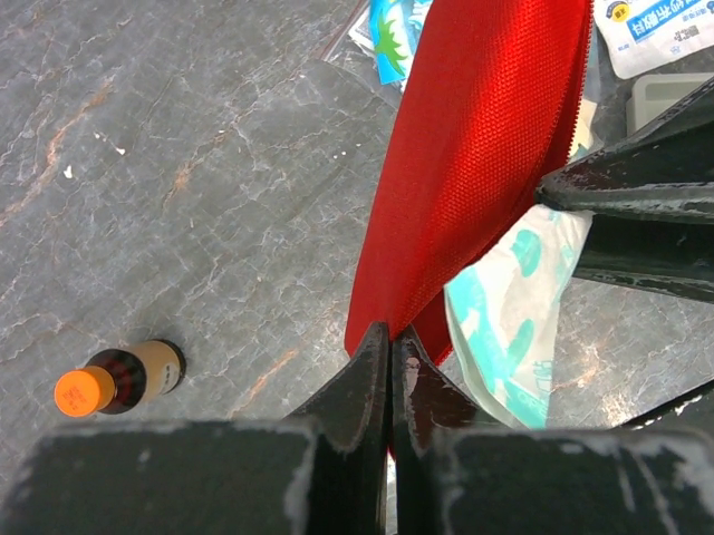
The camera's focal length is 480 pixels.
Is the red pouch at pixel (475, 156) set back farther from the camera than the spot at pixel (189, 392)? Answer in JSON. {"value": false}
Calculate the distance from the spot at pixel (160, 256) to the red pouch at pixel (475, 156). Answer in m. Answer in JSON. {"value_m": 0.343}
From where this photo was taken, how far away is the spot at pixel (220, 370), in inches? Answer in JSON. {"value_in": 15.7}
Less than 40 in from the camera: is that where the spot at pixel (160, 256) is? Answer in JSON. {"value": true}
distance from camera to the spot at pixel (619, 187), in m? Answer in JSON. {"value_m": 0.103}
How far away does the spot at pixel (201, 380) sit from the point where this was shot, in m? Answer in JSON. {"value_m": 0.400}
